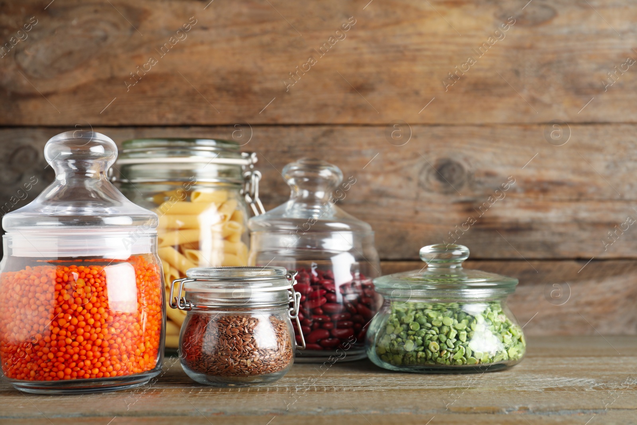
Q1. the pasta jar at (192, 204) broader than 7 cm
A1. Yes.

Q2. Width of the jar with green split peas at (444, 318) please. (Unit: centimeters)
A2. 11.4

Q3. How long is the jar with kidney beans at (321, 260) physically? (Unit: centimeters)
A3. 17.8

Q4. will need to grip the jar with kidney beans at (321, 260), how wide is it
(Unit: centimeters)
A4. 10.9

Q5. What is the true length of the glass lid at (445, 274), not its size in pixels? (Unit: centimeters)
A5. 11.8

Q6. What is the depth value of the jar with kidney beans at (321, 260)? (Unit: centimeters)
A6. 78.0

